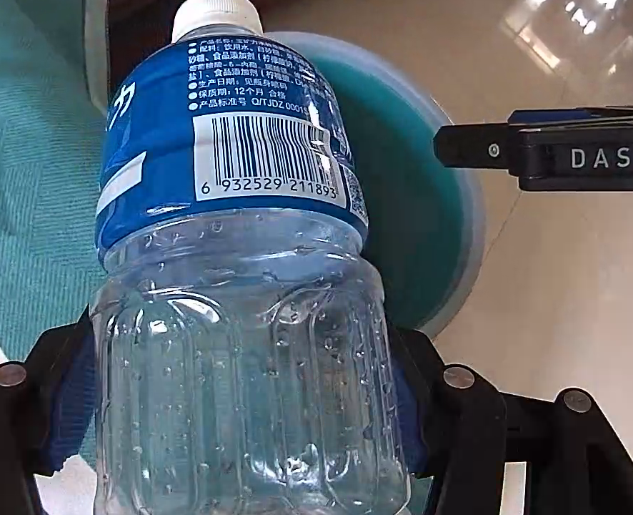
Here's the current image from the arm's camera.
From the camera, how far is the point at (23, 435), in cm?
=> Approximately 6.1 centimetres.
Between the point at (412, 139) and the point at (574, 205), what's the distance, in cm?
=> It comes to 91.4 centimetres.
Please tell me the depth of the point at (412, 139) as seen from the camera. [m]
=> It's about 0.342 metres away.
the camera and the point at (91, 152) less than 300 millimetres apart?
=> yes
